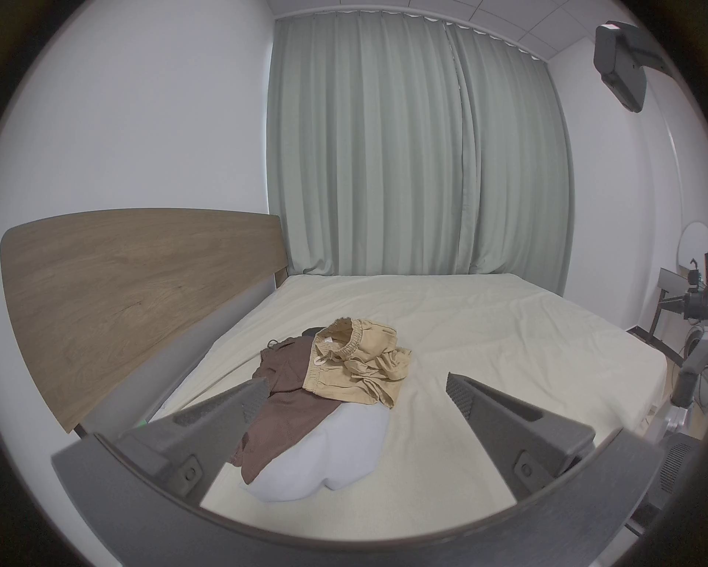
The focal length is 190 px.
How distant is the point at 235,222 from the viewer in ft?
2.624

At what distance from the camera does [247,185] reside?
1.005 metres

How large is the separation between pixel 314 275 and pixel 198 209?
971mm

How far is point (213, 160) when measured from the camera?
67.6 cm

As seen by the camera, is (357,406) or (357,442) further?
(357,406)

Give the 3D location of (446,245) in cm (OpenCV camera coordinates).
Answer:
(74.8, -31.6, 145.0)

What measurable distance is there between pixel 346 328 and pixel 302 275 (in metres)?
0.999

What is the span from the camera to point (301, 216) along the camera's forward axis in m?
1.326

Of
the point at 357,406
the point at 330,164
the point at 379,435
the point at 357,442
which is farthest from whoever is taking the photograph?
the point at 330,164

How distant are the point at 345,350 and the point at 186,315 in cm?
52.9

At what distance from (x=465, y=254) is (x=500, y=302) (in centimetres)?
64.7

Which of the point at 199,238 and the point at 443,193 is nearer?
the point at 199,238

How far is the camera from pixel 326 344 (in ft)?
1.595

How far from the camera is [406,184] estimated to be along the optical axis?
4.230ft

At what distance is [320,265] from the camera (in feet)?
4.859

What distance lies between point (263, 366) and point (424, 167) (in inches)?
60.20

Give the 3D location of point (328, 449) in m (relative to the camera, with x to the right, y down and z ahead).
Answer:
(-0.043, 0.279, 0.259)

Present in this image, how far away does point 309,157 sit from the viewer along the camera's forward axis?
120.0cm

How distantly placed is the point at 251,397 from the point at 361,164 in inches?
58.37

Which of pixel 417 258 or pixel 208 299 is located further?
pixel 417 258

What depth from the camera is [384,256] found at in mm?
1487

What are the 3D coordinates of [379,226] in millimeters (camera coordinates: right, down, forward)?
(195, -434, 1400)

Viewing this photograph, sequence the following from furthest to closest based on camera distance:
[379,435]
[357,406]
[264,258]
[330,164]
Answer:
[330,164] → [264,258] → [357,406] → [379,435]
